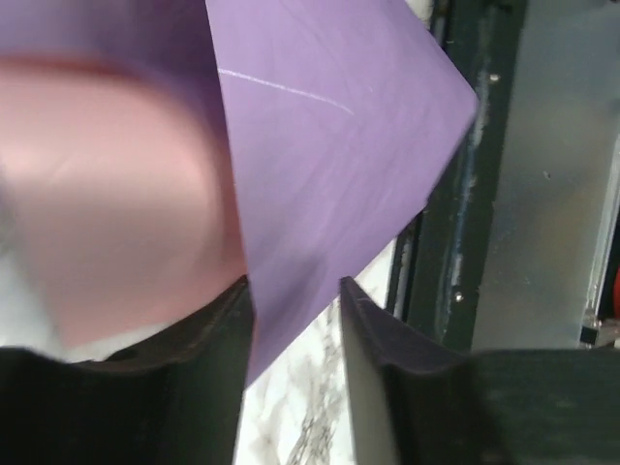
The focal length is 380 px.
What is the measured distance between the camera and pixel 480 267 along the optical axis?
0.443 metres

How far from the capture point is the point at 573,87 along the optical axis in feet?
1.733

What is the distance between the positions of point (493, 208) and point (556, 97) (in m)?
0.199

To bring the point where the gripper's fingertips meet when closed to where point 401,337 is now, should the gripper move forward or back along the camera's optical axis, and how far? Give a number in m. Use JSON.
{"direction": "back", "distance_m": 0.063}

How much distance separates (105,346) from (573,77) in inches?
25.11

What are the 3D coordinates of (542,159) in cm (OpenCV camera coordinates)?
(30.8, -10.4, 50.3)

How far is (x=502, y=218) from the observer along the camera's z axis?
459 mm

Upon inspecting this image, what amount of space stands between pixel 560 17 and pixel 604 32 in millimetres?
149

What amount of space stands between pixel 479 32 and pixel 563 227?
347mm

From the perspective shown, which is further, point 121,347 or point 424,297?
point 424,297

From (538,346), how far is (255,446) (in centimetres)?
49.3

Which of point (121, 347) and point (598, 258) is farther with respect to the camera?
point (598, 258)

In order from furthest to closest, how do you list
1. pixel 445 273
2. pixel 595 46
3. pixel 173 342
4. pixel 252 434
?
1. pixel 595 46
2. pixel 445 273
3. pixel 252 434
4. pixel 173 342

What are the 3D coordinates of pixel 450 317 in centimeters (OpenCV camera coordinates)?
(15.4, 8.9, 42.1)

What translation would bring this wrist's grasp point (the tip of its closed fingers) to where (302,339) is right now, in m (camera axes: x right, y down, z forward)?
(-0.002, 0.063, 0.154)

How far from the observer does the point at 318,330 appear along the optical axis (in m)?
0.312

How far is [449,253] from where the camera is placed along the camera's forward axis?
405 millimetres

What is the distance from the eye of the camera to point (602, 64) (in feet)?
1.881

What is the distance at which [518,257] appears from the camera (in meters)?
0.500

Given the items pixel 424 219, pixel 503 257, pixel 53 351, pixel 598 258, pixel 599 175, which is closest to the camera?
pixel 53 351

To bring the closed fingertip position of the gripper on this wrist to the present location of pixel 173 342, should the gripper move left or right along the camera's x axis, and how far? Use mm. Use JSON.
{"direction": "left", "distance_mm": 25}

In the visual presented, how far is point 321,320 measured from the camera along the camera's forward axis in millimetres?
312

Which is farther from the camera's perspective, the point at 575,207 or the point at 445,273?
the point at 575,207

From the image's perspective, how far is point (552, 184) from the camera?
530 mm

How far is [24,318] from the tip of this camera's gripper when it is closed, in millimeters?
149

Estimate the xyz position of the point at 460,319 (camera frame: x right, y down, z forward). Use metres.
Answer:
(0.169, 0.094, 0.432)

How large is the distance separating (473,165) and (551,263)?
278 millimetres
